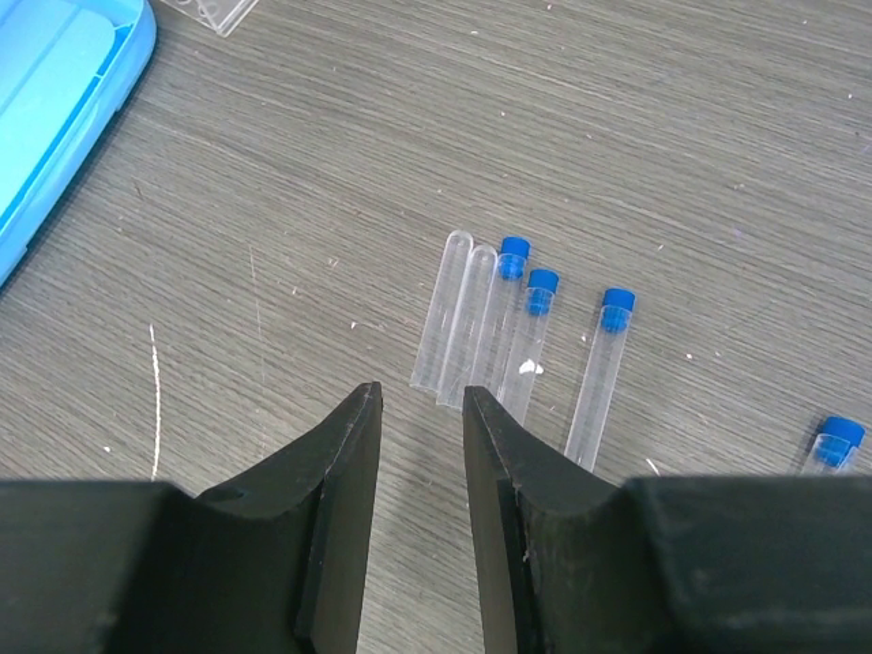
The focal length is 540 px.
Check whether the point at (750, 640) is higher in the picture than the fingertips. no
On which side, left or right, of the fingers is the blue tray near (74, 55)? left
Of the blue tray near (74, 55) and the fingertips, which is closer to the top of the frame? the blue tray near (74, 55)
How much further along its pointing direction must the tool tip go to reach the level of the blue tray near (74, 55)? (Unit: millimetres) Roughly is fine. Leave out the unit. 231
